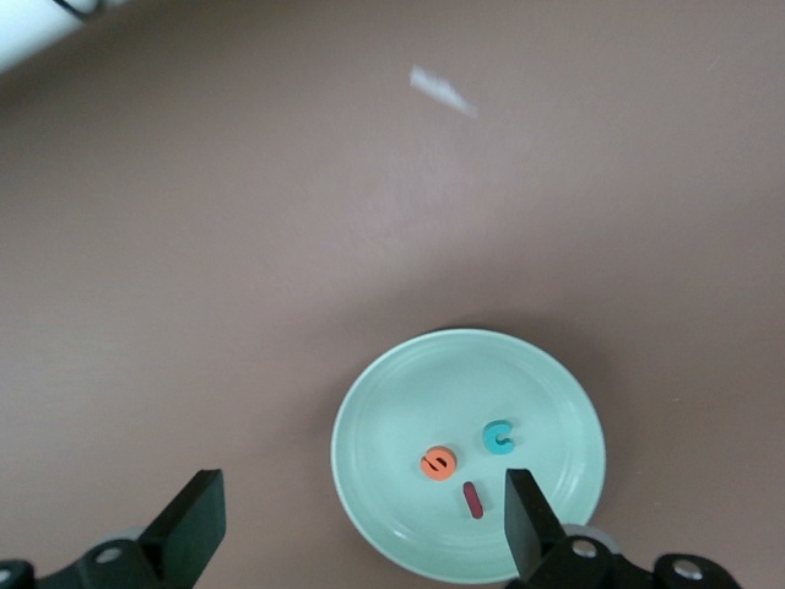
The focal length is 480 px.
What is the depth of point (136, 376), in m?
0.39
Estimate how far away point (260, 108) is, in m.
0.35
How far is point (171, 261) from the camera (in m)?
0.37
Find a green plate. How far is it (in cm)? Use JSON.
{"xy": [393, 406], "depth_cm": 36.4}
